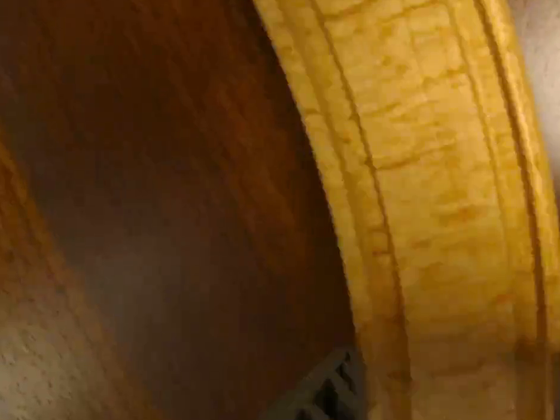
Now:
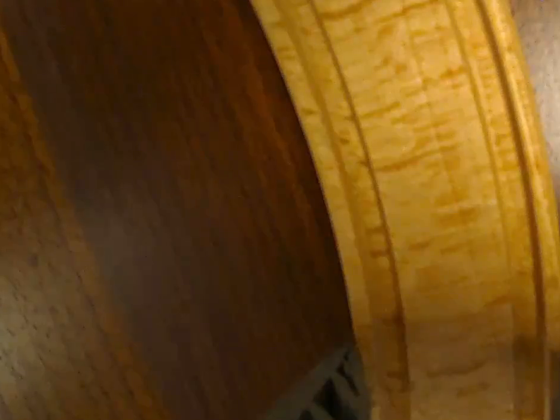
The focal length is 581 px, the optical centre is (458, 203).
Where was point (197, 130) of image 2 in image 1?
[131, 120]
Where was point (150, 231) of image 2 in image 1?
[103, 217]
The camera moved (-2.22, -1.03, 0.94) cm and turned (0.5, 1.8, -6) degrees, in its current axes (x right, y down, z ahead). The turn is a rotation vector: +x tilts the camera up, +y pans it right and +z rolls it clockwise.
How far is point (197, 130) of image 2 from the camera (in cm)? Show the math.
Same point in image 1: (131, 120)
Lens distortion: too large to triangulate
Estimated depth ≈ 11.1 cm
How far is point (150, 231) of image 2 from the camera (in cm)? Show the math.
Same point in image 1: (103, 217)
Lens distortion: too large to triangulate
Estimated depth ≈ 11.6 cm
